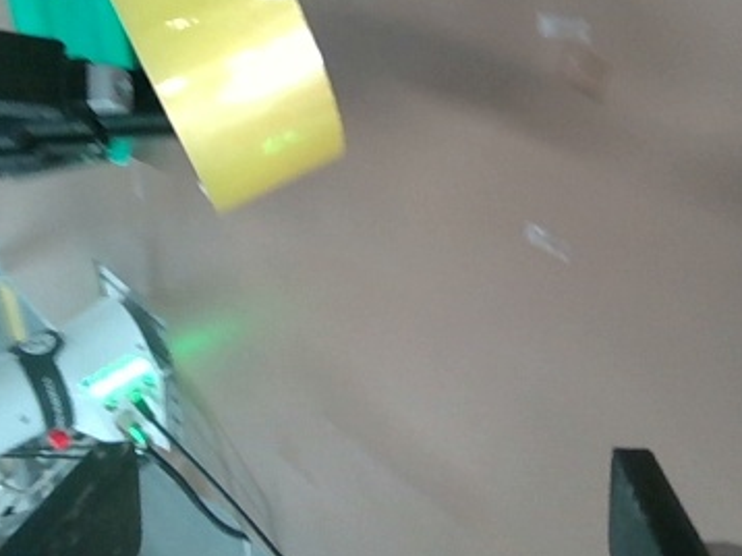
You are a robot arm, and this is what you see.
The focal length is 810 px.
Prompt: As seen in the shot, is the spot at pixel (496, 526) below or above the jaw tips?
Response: Below.

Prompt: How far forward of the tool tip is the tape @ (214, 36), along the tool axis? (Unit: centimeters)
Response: 12.0cm.

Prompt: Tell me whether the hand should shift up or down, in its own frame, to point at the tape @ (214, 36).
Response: Up.

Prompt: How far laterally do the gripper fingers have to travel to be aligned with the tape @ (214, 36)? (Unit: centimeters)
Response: Left 6.3cm.

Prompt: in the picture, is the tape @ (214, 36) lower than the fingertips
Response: No.

